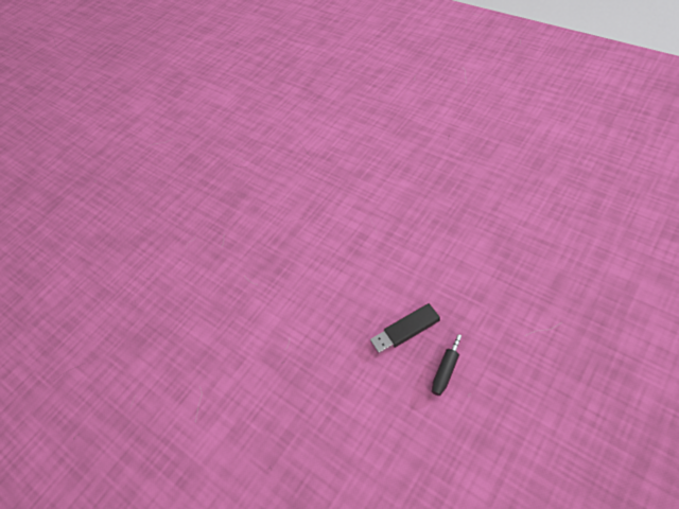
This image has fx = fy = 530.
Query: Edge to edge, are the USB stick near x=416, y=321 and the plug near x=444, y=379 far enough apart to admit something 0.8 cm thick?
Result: Yes.
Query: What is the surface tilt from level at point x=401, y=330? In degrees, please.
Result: Approx. 0°.
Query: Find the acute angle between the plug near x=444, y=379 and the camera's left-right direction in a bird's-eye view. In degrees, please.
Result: Approx. 63°.
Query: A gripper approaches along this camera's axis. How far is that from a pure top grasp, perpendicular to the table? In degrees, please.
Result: Approx. 35°.
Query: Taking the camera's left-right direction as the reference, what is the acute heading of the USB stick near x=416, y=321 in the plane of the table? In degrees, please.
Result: Approx. 29°.
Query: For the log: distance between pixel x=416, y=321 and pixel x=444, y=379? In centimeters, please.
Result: Approx. 4.7 cm.
